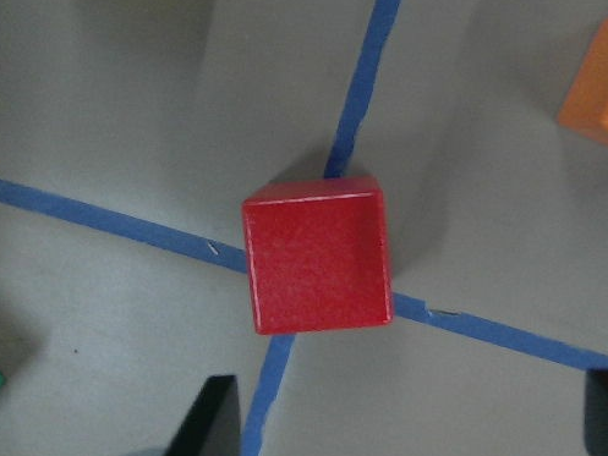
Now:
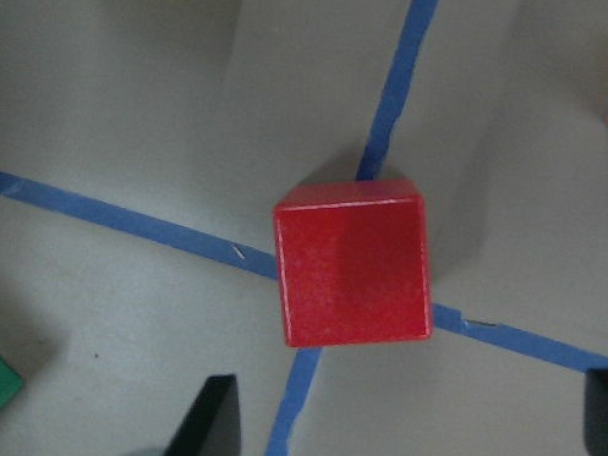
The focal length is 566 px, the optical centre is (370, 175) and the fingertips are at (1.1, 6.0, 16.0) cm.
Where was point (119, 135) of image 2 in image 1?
[96, 138]
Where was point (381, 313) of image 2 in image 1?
[344, 301]
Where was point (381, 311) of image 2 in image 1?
[344, 299]
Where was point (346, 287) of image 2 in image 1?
[312, 277]
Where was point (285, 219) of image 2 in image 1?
[253, 213]
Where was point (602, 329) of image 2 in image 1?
[557, 316]
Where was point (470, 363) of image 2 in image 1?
[434, 350]
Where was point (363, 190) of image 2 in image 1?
[328, 185]
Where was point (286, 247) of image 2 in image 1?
[255, 240]
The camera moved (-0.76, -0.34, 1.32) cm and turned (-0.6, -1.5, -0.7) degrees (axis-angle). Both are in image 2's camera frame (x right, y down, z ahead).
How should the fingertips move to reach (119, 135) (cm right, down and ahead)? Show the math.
Match in image 1: (96, 138)
Lens distortion: small
Without the rotation = (96, 138) rotated by (0.6, 1.5, 0.7) degrees = (114, 129)
Disparity in y = 129 - 135 = -6 px, too small to triangulate
Estimated depth ≈ 23.0 cm
Right of the camera = (x - centre x) × depth / focal length = (119 - 370) × 23.0 / 566 = -10.2 cm
Down from the camera = (y - centre y) × depth / focal length = (135 - 175) × 23.0 / 566 = -1.6 cm
From the fingertips = (right, down, depth) - fingertips = (-10.2, -1.6, 23.0) - (1.1, 6.0, 16.0) = (-11.3, -7.6, 7.0) cm
If I closed now, would that point be between the fingertips? no
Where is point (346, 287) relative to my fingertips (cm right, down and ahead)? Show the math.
Match in image 1: (312, 277)
Lens distortion: small
Without the rotation = (312, 277) rotated by (0.6, 1.5, 0.7) degrees = (326, 270)
Disparity in x = 326 - 346 = -20 px
Pixels from centre = 326 - 370 = -44 px
Depth = (focal length × move right - pixels from centre × move ahead) / disparity = (566 × (-0.76) - (-44) × 1.32) / (-20) = (-430.16 - (-58.08)) / (-20) = -372.08 / (-20) = 18.6 cm
Right of the camera = (x - centre x) × depth / focal length = (346 - 370) × 18.6 / 566 = -0.8 cm
Down from the camera = (y - centre y) × depth / focal length = (287 - 175) × 18.6 / 566 = 3.7 cm
From the fingertips = (right, down, depth) - fingertips = (-0.8, 3.7, 18.6) - (1.1, 6.0, 16.0) = (-1.9, -2.3, 2.6) cm
If I closed now, would that point be between the fingertips? no
